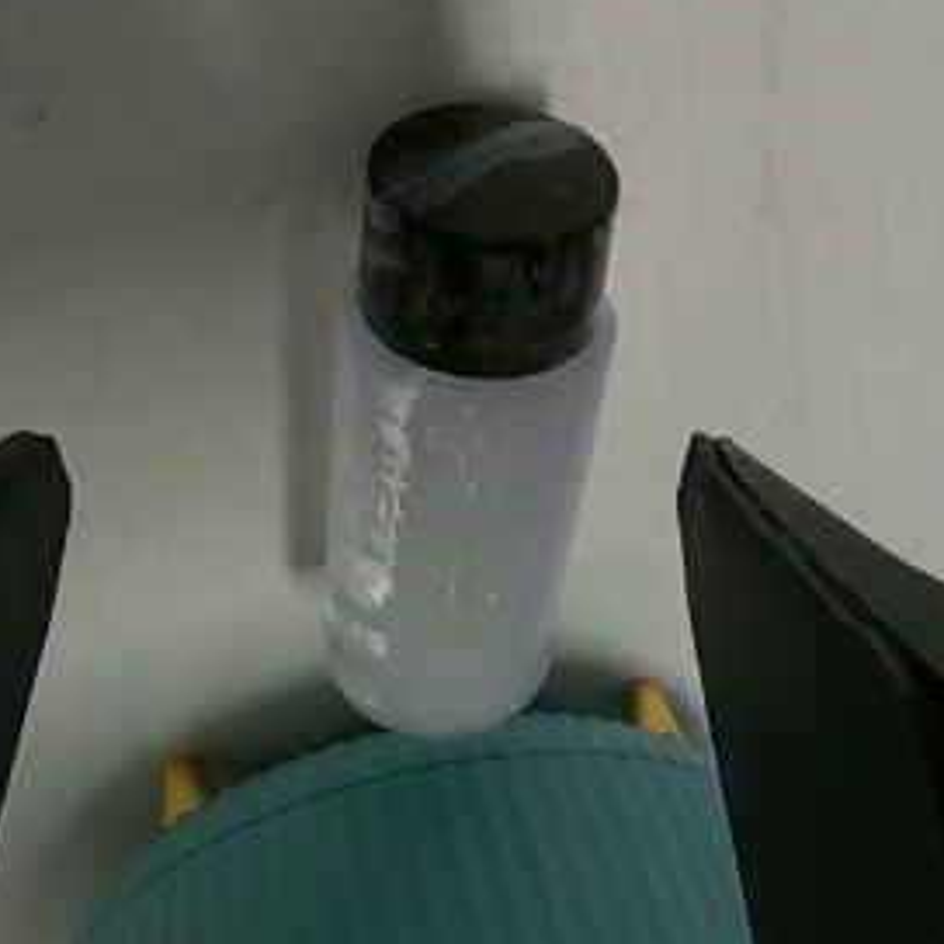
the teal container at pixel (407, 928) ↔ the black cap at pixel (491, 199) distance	116 mm
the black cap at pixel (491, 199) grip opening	28 mm
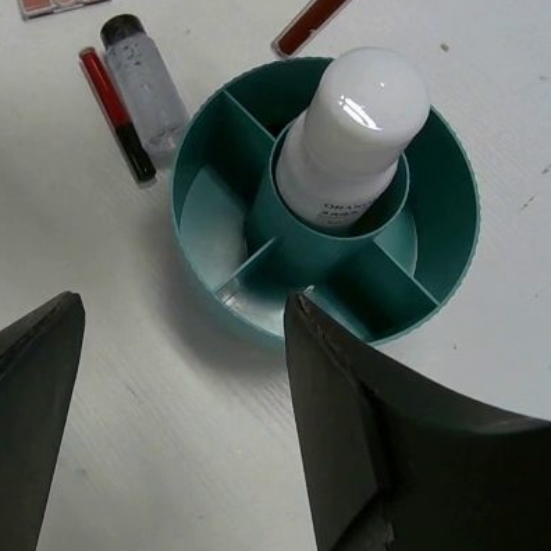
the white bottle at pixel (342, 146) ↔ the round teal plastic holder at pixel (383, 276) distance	106 mm
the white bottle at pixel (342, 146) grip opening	37 mm
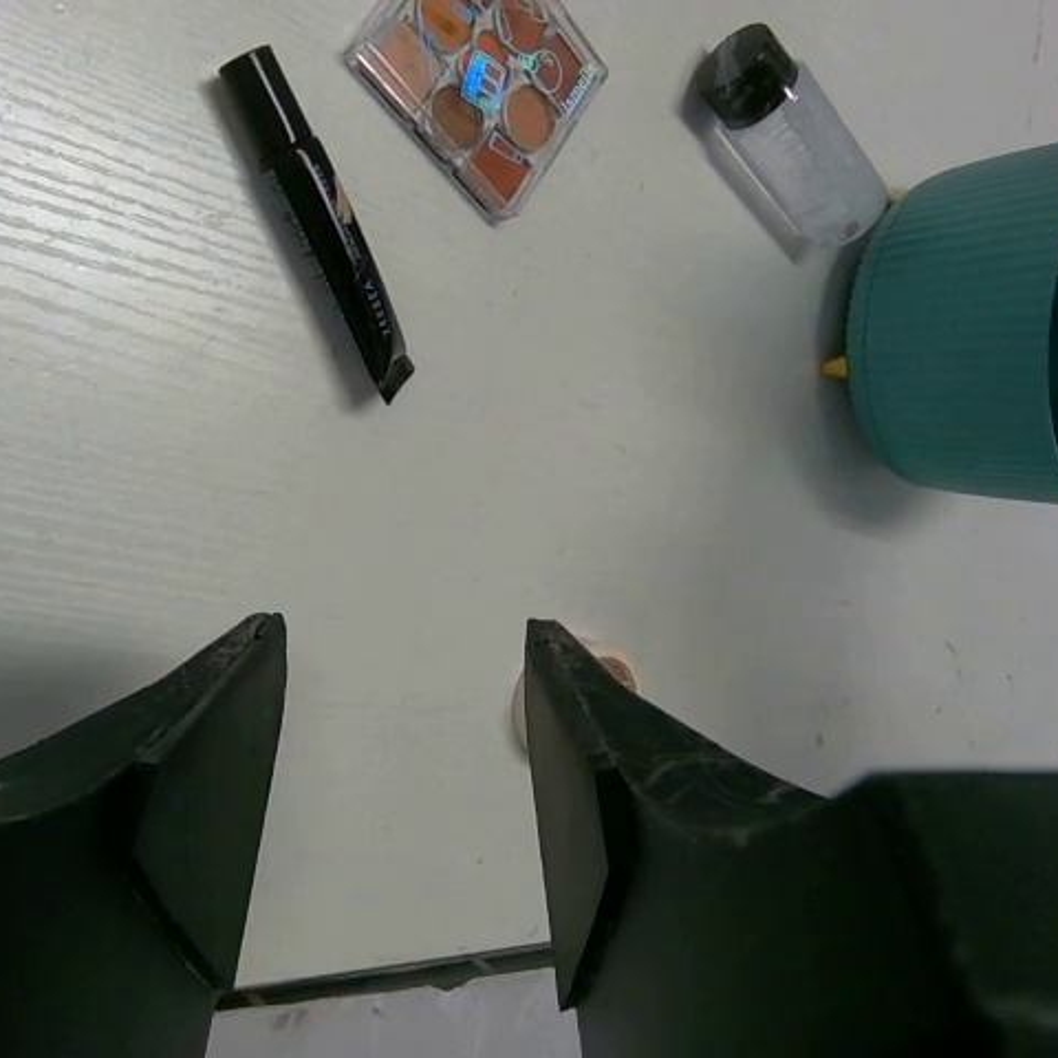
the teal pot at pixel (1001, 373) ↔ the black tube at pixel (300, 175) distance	271 mm
